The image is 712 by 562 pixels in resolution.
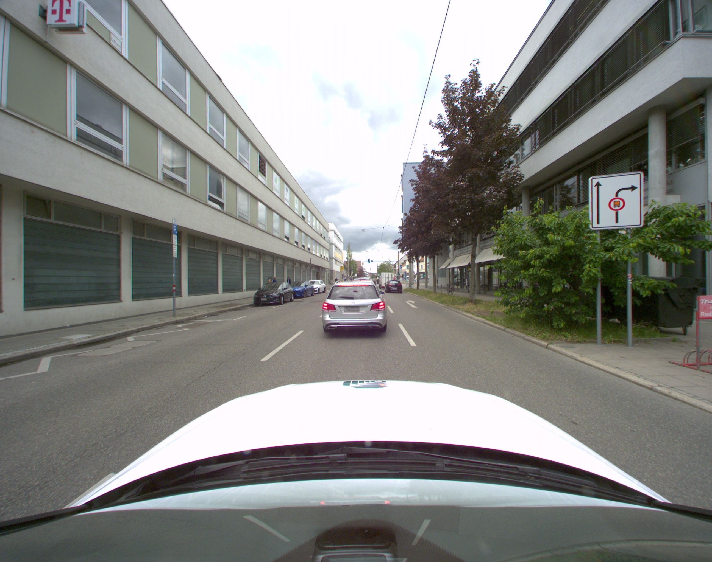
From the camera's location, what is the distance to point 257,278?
23495mm

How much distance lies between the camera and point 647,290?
596cm

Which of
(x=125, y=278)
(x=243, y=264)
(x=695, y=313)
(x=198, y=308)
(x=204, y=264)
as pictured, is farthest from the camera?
(x=243, y=264)

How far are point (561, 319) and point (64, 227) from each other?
49.7 feet

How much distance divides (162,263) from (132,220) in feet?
7.50

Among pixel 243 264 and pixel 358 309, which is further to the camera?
pixel 243 264

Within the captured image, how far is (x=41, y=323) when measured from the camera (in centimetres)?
803

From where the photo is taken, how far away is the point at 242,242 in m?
18.7

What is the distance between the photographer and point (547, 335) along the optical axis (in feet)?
21.8

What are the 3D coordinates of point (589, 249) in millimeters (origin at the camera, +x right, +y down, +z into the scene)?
(5075, -650, 5930)

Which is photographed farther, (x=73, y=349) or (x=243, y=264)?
(x=243, y=264)

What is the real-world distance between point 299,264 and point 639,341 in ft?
115

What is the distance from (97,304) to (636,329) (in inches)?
660

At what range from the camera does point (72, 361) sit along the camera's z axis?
544cm

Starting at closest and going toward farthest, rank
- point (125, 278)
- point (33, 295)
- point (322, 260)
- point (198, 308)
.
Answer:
point (33, 295) → point (125, 278) → point (198, 308) → point (322, 260)

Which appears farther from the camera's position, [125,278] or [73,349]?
[125,278]

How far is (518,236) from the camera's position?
24.9 feet

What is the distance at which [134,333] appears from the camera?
330 inches

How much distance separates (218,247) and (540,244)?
17.6 meters

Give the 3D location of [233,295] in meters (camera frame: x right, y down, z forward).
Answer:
(-9.23, 1.13, 19.21)

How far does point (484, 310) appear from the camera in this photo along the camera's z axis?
1178cm

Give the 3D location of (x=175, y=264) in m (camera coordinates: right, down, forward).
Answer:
(-9.48, -0.74, 13.64)

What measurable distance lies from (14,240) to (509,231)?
45.6 ft
